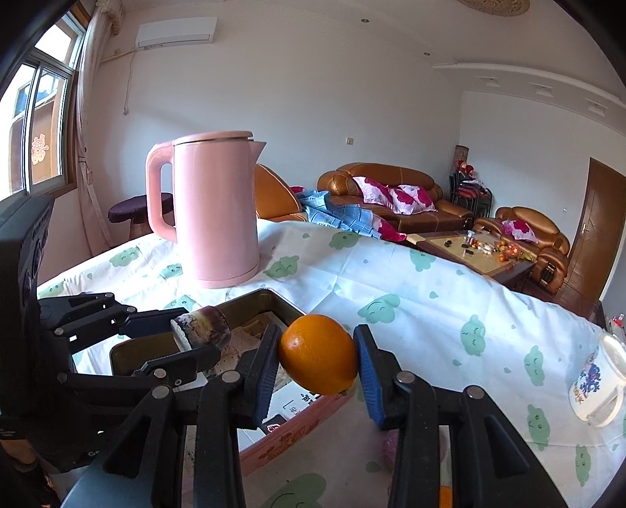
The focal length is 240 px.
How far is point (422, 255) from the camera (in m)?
0.36
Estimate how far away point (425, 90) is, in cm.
271.1
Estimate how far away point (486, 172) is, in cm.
319.3
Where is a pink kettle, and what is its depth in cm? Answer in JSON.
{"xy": [214, 231], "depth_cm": 31.4}
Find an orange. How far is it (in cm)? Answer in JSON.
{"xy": [316, 350], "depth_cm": 9.7}
